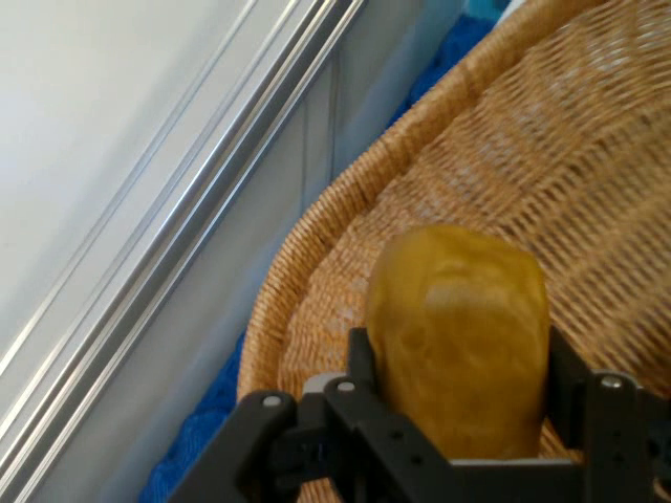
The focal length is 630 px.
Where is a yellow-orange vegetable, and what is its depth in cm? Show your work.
Pixel: (457, 319)
Opposite edges: (371, 342), (548, 342)
Span in the image = 548 - 371 = 177 px
True span ≈ 4.4 cm
Depth = focal length × true span / span in the image = 630 × 4.4 / 177 = 15.7 cm
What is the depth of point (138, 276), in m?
0.442
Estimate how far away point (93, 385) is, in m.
0.473
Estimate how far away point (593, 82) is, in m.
0.302
